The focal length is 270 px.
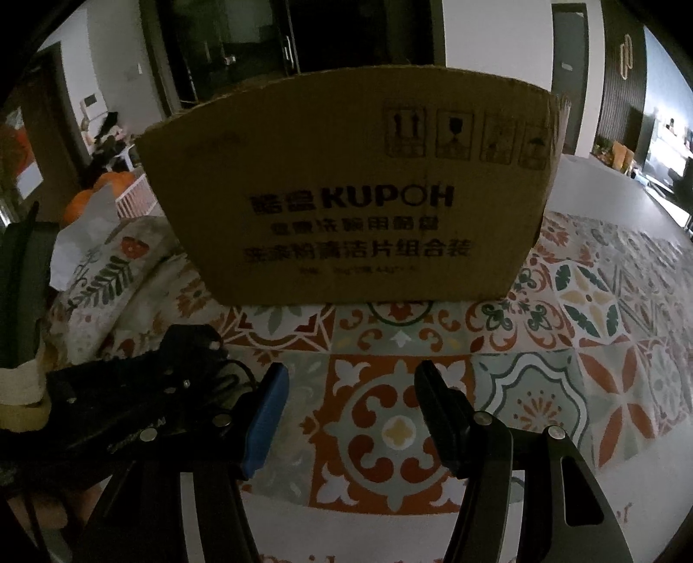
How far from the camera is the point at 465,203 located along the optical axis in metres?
0.120

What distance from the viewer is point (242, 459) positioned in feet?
0.200

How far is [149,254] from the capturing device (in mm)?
238

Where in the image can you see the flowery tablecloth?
(585,329)

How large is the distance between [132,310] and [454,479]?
326 millimetres

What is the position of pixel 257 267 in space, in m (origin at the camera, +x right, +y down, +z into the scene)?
(-0.061, -0.020, 0.168)

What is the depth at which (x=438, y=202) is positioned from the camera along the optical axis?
0.121 metres

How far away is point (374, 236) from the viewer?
142mm

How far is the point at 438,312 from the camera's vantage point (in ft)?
0.600

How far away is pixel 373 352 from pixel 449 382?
52mm

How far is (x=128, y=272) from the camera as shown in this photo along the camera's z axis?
214 mm

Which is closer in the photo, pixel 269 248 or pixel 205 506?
pixel 205 506

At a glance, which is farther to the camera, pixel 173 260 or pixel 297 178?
pixel 173 260

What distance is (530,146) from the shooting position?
8.9 centimetres

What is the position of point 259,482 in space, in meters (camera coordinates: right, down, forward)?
(-0.053, 0.107, 0.121)

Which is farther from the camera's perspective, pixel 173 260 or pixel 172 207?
pixel 173 260

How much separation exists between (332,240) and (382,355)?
78mm

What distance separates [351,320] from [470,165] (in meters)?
0.126

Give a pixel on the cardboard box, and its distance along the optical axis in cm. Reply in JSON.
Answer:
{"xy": [347, 191], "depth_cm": 12.1}
